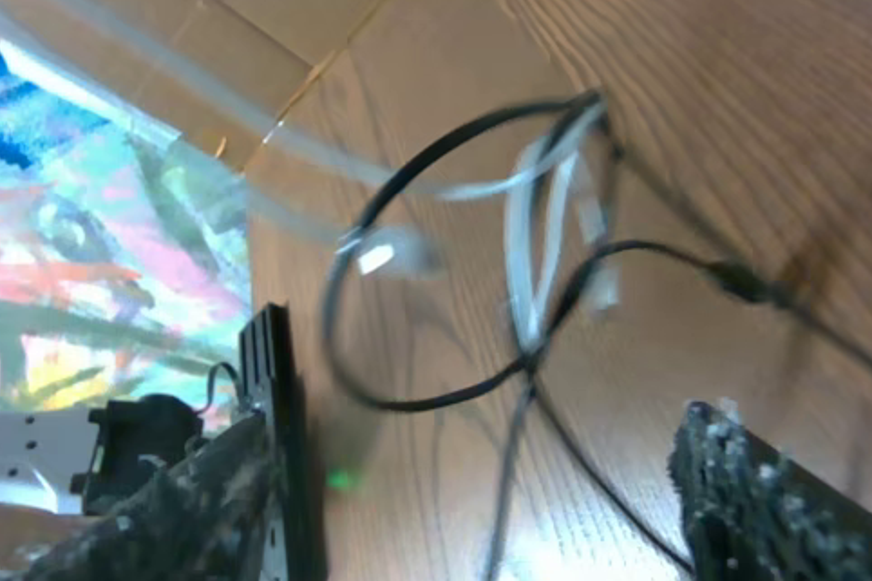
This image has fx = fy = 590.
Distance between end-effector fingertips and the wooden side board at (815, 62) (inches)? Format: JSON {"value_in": 14.2}
